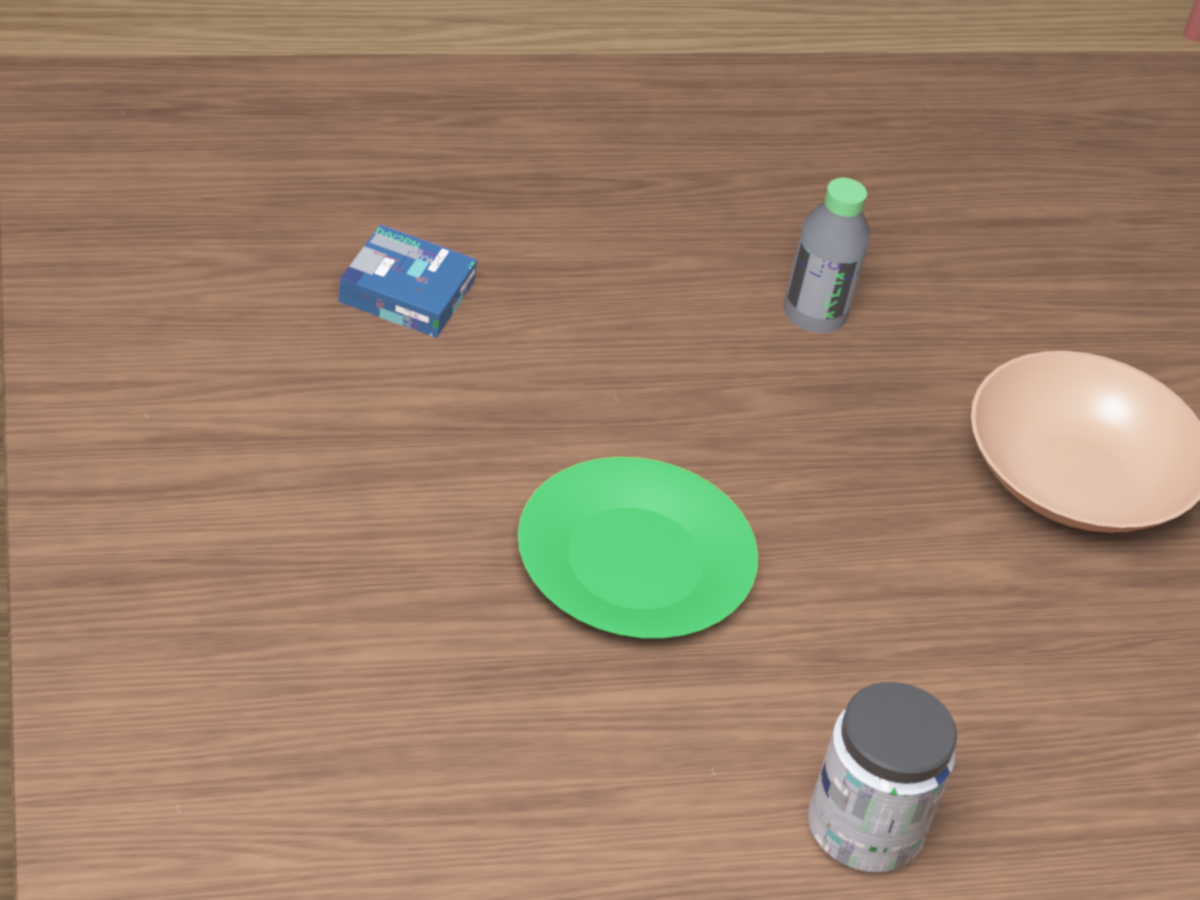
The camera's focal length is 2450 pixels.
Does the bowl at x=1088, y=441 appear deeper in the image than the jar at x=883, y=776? yes
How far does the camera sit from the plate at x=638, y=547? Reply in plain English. Close to 1.8 m.
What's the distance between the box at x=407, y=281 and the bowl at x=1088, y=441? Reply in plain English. Close to 0.5 m.
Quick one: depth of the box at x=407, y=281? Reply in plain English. The box at x=407, y=281 sits about 1.9 m away.
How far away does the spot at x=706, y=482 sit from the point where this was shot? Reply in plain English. Somewhere near 1.8 m.
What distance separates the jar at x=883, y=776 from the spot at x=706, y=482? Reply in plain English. Estimated: 0.3 m.
